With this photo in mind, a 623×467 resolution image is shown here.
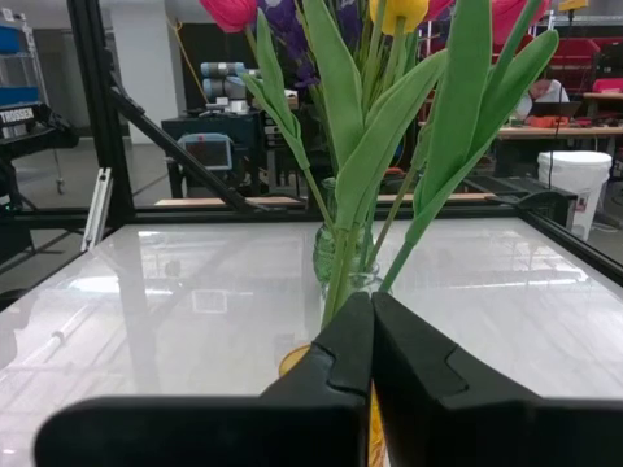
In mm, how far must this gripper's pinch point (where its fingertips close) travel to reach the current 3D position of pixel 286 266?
471

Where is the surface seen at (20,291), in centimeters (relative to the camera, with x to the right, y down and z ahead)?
(-35.3, 7.0, 52.4)

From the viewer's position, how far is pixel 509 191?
31.99 inches

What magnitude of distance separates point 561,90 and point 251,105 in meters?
2.434

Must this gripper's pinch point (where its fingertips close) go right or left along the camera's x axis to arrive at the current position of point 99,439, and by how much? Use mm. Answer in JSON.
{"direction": "left", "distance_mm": 34}

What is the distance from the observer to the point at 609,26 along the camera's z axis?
4.369 meters

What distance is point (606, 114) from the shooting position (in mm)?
3501

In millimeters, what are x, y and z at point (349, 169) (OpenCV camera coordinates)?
(19, -32, 207)

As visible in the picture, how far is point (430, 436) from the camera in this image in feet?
0.199

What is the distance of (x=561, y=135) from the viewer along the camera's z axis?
9.594ft

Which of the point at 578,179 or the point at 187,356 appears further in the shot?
the point at 578,179

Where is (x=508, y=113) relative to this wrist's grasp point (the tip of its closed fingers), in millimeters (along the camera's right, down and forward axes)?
(58, -65, 47)

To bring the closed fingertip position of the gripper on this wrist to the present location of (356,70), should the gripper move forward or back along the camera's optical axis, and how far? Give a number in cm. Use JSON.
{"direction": "forward", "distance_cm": 9.3}

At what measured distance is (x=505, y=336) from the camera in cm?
40.2

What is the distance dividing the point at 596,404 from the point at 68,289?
590mm

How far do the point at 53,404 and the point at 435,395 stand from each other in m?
0.374

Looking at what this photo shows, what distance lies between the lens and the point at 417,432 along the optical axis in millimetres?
66

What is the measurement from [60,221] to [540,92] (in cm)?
354.4

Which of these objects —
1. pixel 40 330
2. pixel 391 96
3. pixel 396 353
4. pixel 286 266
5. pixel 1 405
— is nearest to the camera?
pixel 396 353

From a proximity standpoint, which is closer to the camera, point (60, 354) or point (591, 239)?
point (60, 354)

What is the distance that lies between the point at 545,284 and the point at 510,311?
0.092 meters

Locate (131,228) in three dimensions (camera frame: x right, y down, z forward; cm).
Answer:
(-31.0, -0.8, 74.0)

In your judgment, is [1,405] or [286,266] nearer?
[1,405]

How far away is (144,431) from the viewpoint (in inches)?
1.39

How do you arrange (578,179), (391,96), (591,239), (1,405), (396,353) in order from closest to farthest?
(396,353) → (391,96) → (1,405) → (578,179) → (591,239)

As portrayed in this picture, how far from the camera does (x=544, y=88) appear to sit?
3.254m

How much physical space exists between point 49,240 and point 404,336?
3718mm
